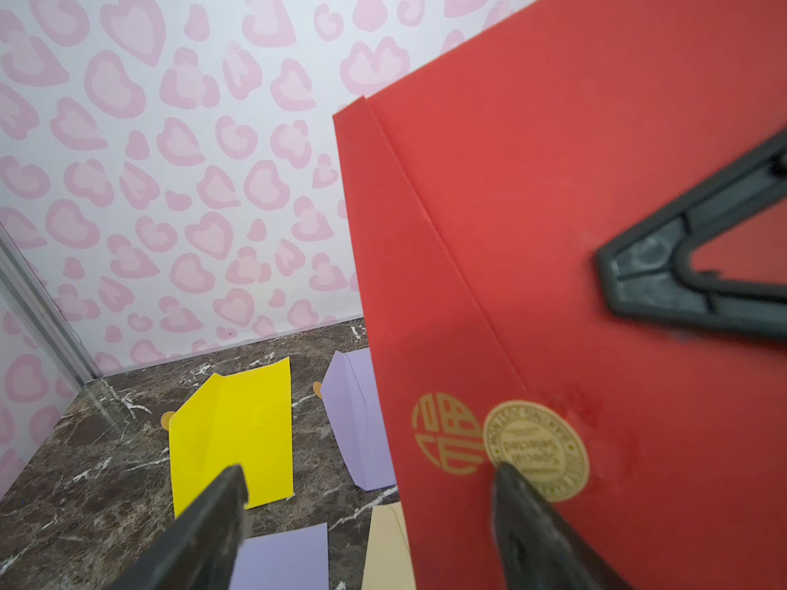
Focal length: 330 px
[request] Suppose a cable pulls the yellow envelope near (230,427) and the round gold seal toward the lens at the same speed. Does the yellow envelope near (230,427) arrive first?
[reply] no
[request] A tray lid slides in from the camera's right side. Which is hidden first: the purple envelope near (348,388) or the round gold seal?
[reply] the round gold seal
[request] Measuring horizontal pixel position from the image's left edge, is the purple envelope near (348,388) nearer to that edge than the round gold seal?
[reply] yes
[request] If someone denied that the yellow envelope near (230,427) is nearer the camera than the round gold seal, would they be wrong or right?
[reply] right
